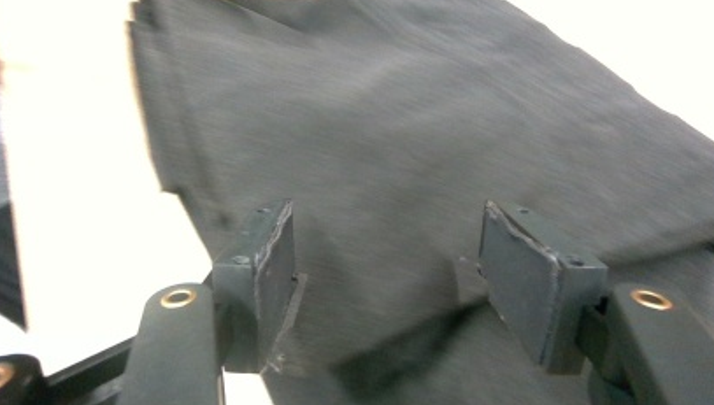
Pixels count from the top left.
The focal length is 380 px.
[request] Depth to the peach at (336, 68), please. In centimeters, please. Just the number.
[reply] Not in frame.
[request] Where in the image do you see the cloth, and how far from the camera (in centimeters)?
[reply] (404, 123), 21.3 centimetres
